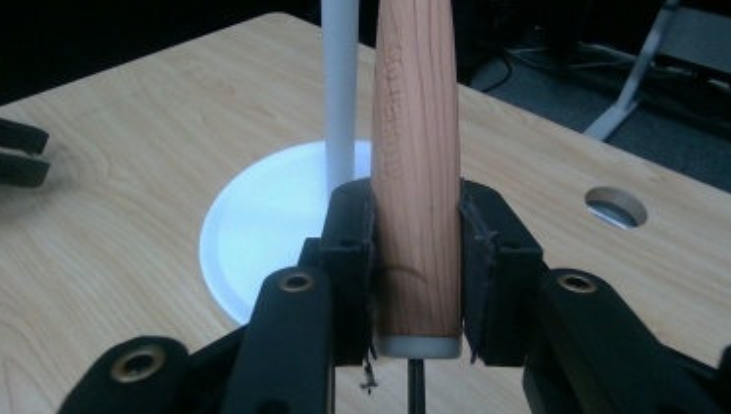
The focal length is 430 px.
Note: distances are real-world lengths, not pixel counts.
- Tell me how far it is between the spot at pixel 240,142 and the spot at pixel 320,30.
- roughly 0.277 metres
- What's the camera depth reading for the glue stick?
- no glue stick visible
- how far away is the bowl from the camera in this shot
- bowl not visible
- Say which is more distant from the camera: the spot at pixel 710,336 or the spot at pixel 553,314.
- the spot at pixel 710,336
- Find a wooden handle. Give the pixel, then the depth in meters.
- 416,148, 0.094 metres
